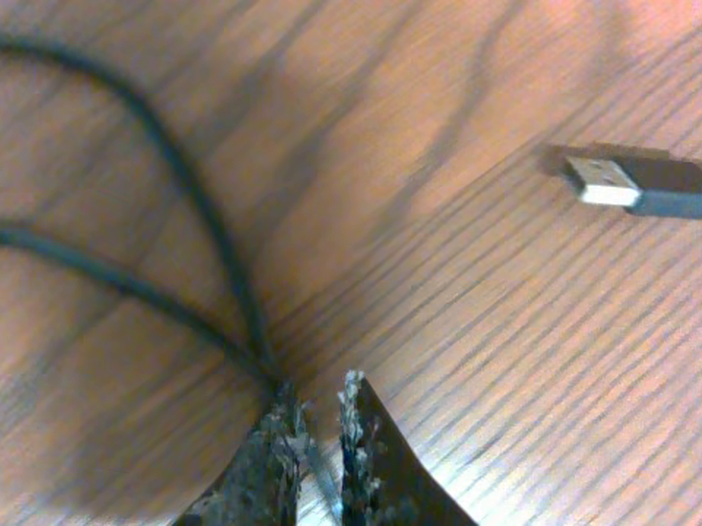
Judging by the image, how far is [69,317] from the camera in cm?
10.1

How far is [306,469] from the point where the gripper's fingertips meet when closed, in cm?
1.4

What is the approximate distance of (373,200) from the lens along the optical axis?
11.4cm

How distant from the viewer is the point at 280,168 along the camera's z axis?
4.35 inches

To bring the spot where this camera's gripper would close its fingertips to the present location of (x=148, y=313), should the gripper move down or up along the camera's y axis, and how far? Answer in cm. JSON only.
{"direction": "up", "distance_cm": 2.3}

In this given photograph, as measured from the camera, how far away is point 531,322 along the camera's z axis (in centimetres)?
11.9

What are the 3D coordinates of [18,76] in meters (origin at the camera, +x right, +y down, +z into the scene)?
(-0.076, -0.043, 0.101)

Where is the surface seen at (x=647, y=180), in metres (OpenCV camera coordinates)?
(0.069, -0.019, 0.115)

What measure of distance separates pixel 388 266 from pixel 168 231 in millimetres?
52

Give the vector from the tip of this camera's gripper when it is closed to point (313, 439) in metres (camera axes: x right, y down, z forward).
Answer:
(-0.001, 0.005, 0.011)

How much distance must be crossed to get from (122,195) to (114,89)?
0.97 inches

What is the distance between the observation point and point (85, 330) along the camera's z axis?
0.331ft

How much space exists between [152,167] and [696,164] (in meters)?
0.14

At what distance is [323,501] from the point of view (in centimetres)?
10.2

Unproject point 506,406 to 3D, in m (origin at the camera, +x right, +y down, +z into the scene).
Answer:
(0.037, 0.035, 0.117)

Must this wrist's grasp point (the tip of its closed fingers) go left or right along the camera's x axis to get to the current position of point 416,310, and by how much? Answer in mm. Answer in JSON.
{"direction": "right", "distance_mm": 23}

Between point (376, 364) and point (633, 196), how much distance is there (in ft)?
0.23

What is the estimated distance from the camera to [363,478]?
0.220 feet

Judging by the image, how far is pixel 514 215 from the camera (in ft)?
0.39

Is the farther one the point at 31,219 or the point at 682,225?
the point at 682,225

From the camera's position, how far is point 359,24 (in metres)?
0.12

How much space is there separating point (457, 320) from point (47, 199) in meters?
0.10
